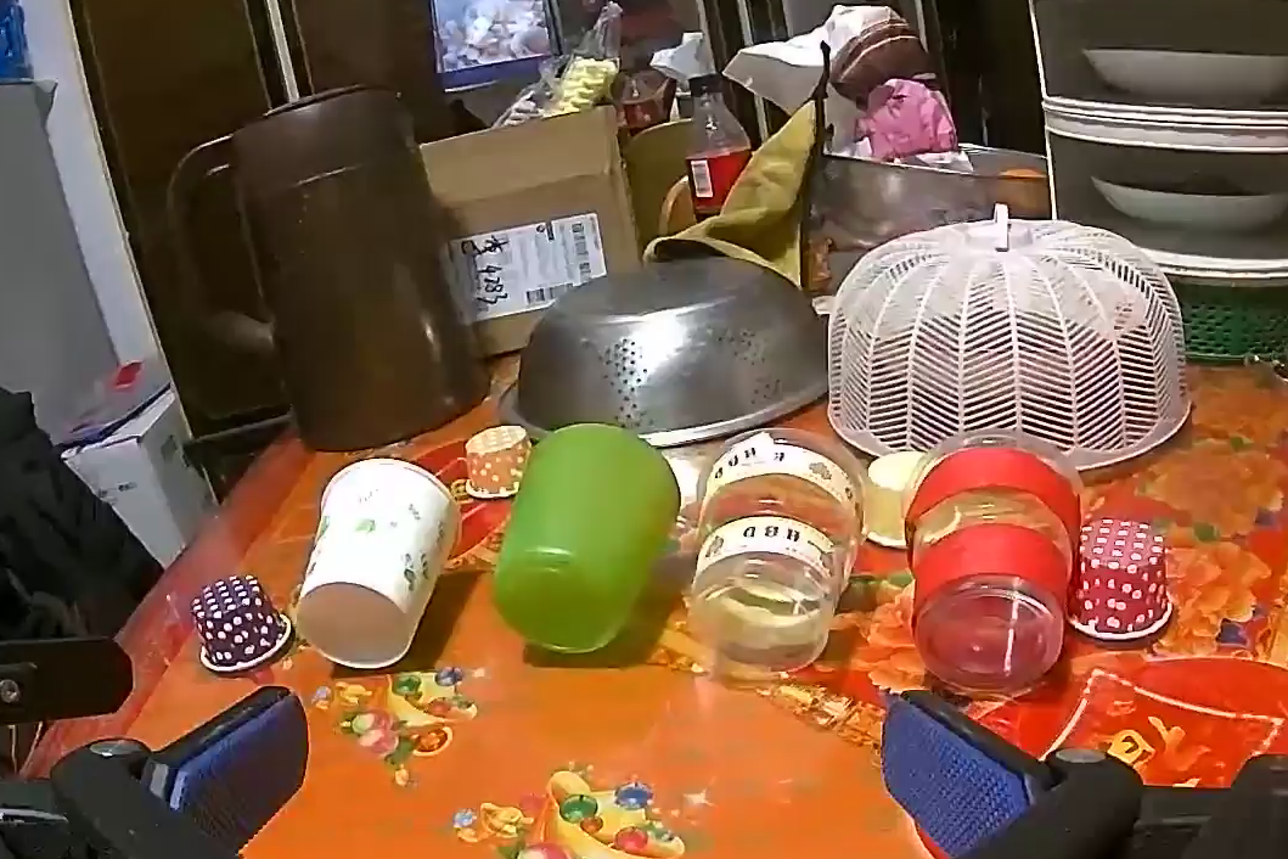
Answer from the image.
After mirroring the image horizontally, which of the two has the larger x coordinate, the white paper cup seen at [388, 517] or the steel colander?
Answer:
the white paper cup
Should the photographer's focus distance for the brown jug be set farther or nearer compared with that for the green cup seen at [597, 500]?
Answer:
farther
If a robot used the white paper cup seen at [388, 517]'s position as its estimate of where the steel colander is, which way would that estimate be off in the image, left or right?
Answer:
left
To set a cup down as far from the brown jug as possible, which side of the image should it go on, right or left?
Answer:
right
Suppose a pointer is wrongly resting on the brown jug instead of the green cup seen at [597, 500]. To fix it, should it slide right or left in the picture?
Answer:
right
Moving straight from the camera at a steady speed, which of the steel colander or the green cup seen at [597, 500] would be reached sooner?
Answer:
the green cup
